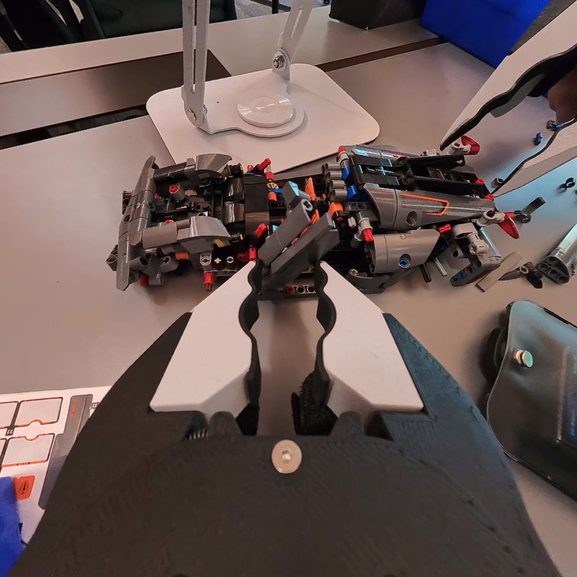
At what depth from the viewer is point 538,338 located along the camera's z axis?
0.166 meters

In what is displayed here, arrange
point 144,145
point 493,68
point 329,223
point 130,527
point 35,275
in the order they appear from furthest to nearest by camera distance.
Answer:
point 493,68 → point 144,145 → point 35,275 → point 329,223 → point 130,527

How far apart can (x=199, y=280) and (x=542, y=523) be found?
0.258 metres

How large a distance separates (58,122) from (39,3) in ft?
5.600

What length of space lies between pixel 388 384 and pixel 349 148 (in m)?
0.161

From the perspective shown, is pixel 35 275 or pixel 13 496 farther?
pixel 35 275

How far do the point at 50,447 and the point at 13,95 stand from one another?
0.359 meters

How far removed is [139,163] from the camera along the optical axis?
231 mm

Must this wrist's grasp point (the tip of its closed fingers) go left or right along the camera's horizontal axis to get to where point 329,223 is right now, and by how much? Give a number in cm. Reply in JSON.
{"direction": "right", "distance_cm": 2.0}

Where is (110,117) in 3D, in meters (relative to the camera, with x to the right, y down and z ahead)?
(-0.192, -0.184, 0.261)

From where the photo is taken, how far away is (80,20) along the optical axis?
0.788 meters

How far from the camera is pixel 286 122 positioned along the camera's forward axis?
0.851 feet

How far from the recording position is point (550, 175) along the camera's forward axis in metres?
0.269

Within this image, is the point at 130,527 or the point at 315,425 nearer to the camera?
the point at 130,527

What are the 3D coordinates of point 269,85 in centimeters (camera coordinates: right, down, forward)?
(-2.2, -24.2, 28.9)

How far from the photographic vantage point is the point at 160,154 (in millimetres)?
238

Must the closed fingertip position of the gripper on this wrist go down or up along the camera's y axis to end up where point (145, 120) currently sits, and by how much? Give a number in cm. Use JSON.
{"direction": "up", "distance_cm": 16.3}

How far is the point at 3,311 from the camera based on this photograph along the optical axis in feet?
0.539

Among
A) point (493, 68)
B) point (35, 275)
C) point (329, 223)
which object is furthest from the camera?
point (493, 68)

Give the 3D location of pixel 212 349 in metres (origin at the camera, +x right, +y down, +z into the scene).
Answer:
(-0.024, 0.020, 0.078)

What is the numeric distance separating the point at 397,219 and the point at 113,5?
3.720 feet

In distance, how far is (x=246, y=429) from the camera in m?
0.145

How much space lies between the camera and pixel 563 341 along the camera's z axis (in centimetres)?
16.8

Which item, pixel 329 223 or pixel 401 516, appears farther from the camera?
pixel 329 223

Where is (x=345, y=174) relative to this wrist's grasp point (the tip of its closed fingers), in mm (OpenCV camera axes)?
(38, -61, 10)

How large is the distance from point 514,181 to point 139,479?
0.277m

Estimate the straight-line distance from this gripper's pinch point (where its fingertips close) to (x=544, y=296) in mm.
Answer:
220
